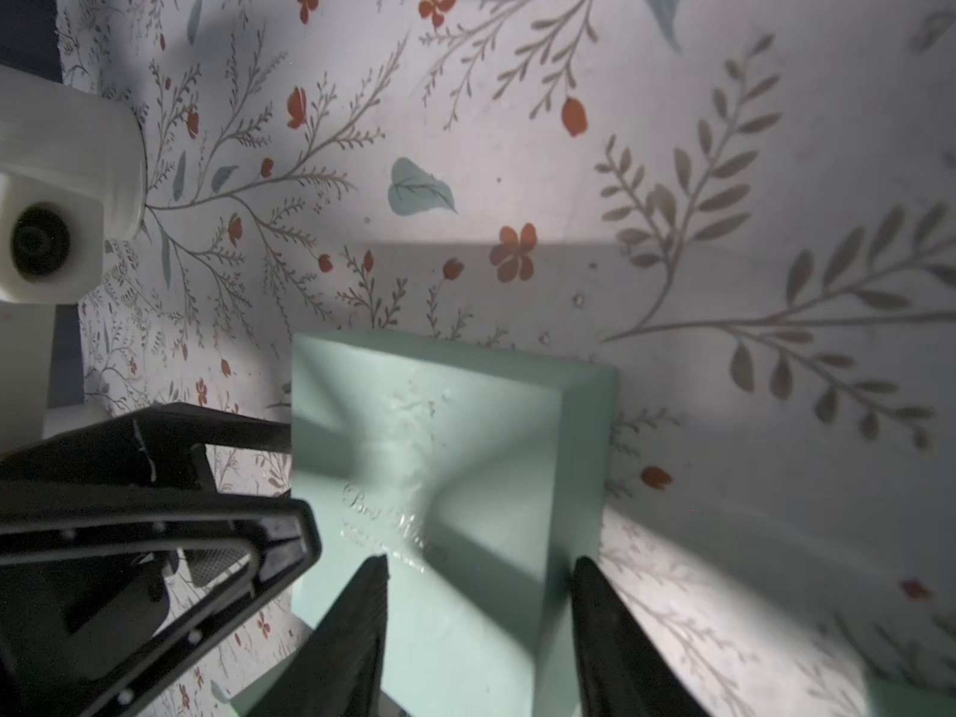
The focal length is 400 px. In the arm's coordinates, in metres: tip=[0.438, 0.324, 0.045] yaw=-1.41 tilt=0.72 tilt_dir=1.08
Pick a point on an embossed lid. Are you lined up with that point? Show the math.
Embossed lid: pixel (421, 446)
Going straight down, the gripper lands at: (484, 580)
Gap right in the image: about -0.016 m
Gap up in the image: about 0.029 m
Image right, in the arm's axes = (cos(yaw), sin(yaw)) = (cos(-1.41), sin(-1.41)) = (0.160, -0.987)
Image up, in the arm's axes = (-sin(yaw), cos(yaw)) = (0.987, 0.160)
Move = gap right * image right + gap up * image up = -0.016 * (0.160, -0.987) + 0.029 * (0.987, 0.160) = (0.026, 0.020) m
Goal = tip + move = (0.438, 0.324) + (0.026, 0.020) = (0.464, 0.344) m
Distance to move = sqrt(0.026^2 + 0.020^2) = 0.033 m
Lined up (within 0.02 m)? 0.033 >= 0.02, so no
